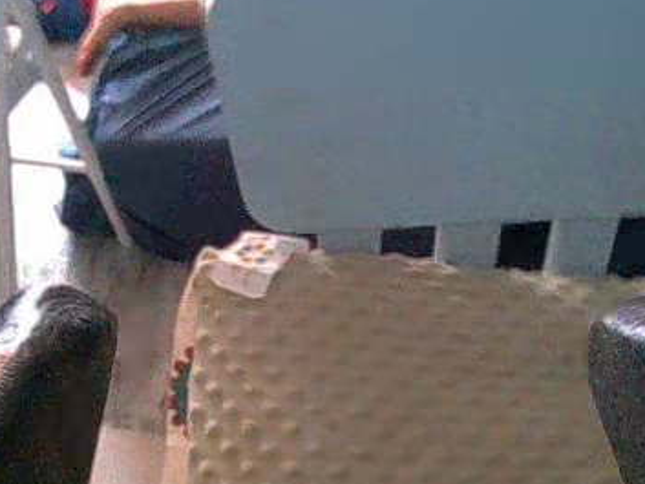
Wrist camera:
Depth to point <274, 115>, please. Answer in cm. Format: JSON

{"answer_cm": 47.9}

Find the pillow and give the pixel. Format: JSON

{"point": [424, 459]}

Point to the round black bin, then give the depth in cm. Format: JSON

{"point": null, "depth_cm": null}

Can you tell how far point <176, 422> is from the camera? Answer in cm. Format: JSON

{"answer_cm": 49.2}

